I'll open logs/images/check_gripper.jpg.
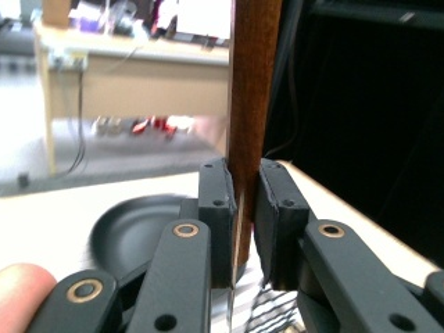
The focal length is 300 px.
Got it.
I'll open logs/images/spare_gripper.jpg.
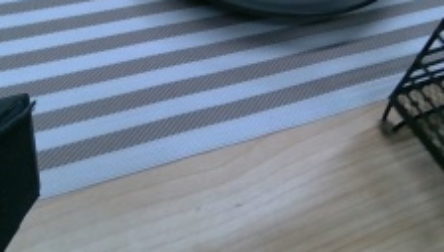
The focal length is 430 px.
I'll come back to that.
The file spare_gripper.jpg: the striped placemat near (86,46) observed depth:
25 centimeters
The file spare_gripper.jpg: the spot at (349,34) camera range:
29 centimeters
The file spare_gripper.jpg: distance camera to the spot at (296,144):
24 centimeters
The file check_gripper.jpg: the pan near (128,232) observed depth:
42 centimeters
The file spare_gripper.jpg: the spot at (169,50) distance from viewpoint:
26 centimeters
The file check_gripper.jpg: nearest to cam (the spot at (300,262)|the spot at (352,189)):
the spot at (300,262)
